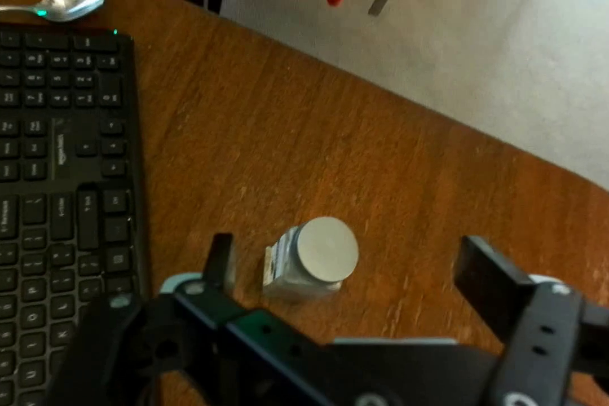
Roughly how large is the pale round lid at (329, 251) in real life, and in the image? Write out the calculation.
True size ≈ 4.2 cm
Edges: (313, 219), (343, 279)
Size in the image = sqrt((343 - 313)^2 + (279 - 219)^2) = 67 px
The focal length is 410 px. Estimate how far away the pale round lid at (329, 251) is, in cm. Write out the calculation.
Depth = focal length * true size / size in the image = 410 * 4.2 / 67 = 25.7 cm
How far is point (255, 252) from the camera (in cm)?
36.1
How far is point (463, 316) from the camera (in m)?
0.383
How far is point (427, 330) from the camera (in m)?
0.371
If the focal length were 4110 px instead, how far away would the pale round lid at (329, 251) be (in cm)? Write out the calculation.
Depth = focal length * true size / size in the image = 4110 * 4.2 / 67 = 257.6 cm
